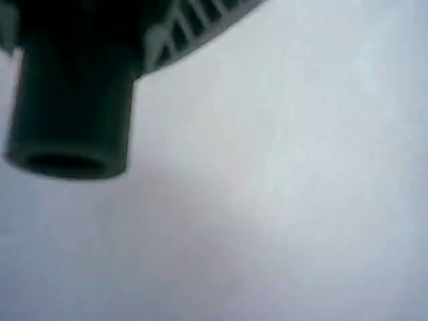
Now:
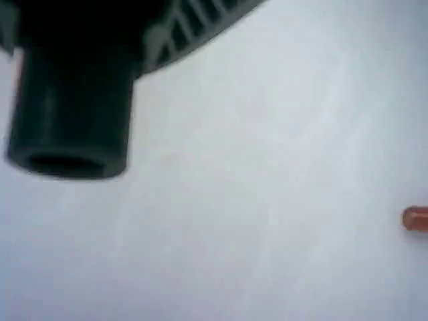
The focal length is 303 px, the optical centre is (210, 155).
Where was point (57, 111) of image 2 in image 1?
on the gripper
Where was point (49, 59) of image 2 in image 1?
on the gripper
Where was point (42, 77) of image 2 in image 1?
on the gripper
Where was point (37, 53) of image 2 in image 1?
on the gripper
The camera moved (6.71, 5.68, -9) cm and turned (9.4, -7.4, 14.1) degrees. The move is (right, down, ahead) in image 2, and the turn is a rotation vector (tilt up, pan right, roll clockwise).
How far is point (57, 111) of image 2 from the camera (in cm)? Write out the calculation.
Same point in image 1: it moves with the camera, so can't triangulate
Depth by eye ≈ 6.2 cm
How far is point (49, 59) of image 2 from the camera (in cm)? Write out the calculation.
Same point in image 1: it moves with the camera, so can't triangulate
Depth by eye ≈ 6.5 cm
